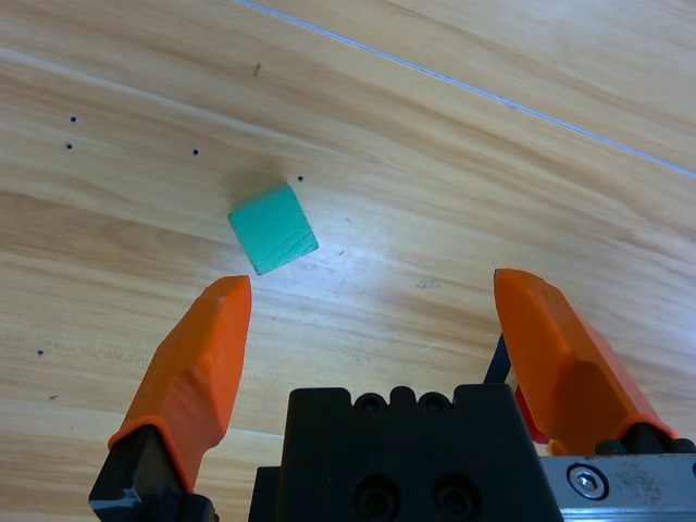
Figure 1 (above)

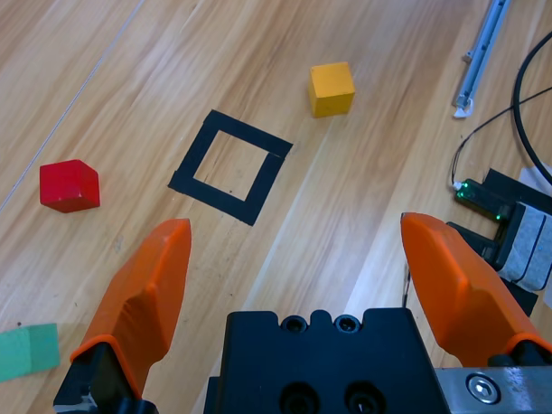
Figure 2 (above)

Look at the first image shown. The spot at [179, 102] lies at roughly 26 cm from the camera.
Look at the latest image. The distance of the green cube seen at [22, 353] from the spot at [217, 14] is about 42 cm.
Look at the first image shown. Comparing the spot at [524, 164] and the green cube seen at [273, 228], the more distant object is the spot at [524, 164].
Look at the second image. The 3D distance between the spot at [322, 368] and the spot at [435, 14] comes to 49 cm.
